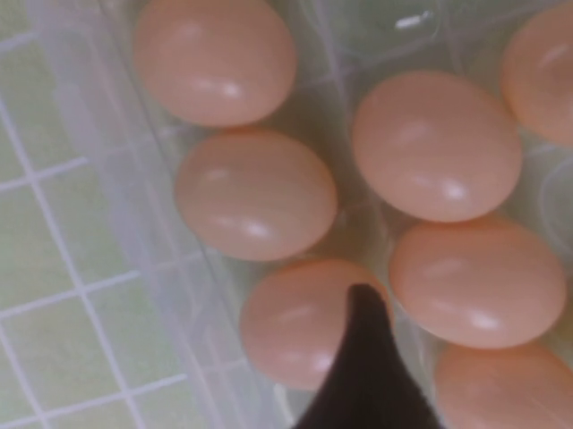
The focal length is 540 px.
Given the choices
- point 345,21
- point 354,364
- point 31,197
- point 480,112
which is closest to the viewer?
point 354,364

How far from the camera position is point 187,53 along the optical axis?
155 mm

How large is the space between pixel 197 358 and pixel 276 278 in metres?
0.067

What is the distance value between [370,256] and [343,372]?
12.6cm

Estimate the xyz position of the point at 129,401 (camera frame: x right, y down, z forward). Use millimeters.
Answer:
(-63, 77, 231)

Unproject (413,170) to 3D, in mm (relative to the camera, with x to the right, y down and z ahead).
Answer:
(39, -15, 158)

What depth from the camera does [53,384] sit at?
0.231m

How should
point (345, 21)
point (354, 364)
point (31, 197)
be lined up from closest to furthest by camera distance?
point (354, 364) → point (345, 21) → point (31, 197)

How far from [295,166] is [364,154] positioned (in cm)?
2.1

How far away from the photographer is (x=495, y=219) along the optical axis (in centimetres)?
17.5

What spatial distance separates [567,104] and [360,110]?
58mm

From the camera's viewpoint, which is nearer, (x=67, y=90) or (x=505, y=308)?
(x=505, y=308)

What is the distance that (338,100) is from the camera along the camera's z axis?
0.626ft

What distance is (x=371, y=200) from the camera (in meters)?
0.197

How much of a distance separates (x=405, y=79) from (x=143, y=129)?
0.098 meters

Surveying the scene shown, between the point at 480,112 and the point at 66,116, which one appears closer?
the point at 480,112

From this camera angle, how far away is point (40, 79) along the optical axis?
0.204m

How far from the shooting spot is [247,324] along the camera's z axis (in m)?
0.180

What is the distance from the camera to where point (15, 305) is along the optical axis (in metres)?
0.225

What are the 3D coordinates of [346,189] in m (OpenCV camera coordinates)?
(0.025, -0.011, 0.196)

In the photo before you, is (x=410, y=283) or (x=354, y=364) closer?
(x=354, y=364)

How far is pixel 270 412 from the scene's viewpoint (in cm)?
22.8

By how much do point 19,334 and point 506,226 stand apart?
7.63 inches
